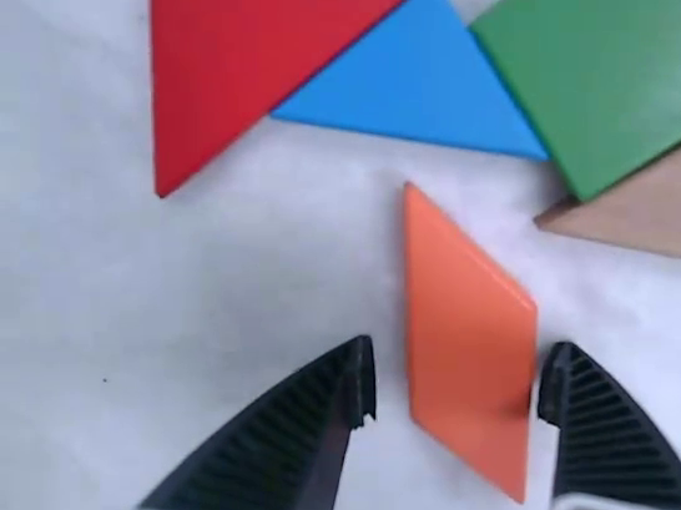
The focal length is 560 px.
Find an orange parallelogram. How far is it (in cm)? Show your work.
Pixel: (468, 339)
Edge pixels: (405, 344), (536, 342)
Size in the image = √((536 − 405)² + (344 − 342)²) = 131 px
Physical size ≈ 2.4 cm
Distance = focal length × physical size / size in the image = 560 × 2.4 / 131 = 10.3 cm
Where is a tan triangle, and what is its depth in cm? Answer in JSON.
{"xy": [679, 215], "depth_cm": 9.1}
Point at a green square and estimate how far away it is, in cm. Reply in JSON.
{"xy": [618, 67], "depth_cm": 8.1}
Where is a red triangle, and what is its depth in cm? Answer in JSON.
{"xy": [261, 46], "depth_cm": 8.3}
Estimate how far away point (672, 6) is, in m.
0.077
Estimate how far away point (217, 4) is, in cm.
8.1
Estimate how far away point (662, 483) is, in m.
0.081
